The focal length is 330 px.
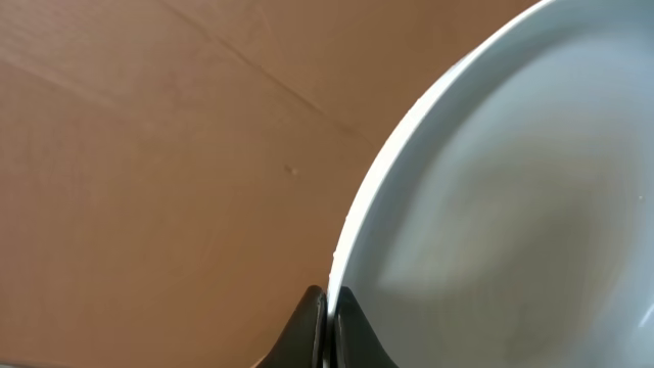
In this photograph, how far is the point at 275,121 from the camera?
47.1 centimetres

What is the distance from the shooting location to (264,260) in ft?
2.01

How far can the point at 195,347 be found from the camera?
73.1 cm

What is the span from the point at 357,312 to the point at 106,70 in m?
0.45

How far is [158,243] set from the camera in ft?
1.80

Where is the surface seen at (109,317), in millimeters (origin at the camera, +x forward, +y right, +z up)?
(629, -420, -253)

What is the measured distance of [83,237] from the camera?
51.6 centimetres

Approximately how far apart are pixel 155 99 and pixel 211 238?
0.804 feet

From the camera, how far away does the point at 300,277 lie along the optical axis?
25.86 inches

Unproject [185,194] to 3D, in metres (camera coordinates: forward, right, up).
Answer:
(0.506, -0.219, -0.015)

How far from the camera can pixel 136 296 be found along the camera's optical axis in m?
0.61

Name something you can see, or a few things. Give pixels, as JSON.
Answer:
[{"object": "pale blue plate", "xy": [511, 194]}]

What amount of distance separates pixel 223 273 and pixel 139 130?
0.981ft

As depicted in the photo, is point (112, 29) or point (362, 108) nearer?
point (112, 29)

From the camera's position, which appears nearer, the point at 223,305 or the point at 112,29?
the point at 112,29

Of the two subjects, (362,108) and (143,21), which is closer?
(143,21)

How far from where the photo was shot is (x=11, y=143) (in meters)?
0.42

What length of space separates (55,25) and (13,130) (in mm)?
151
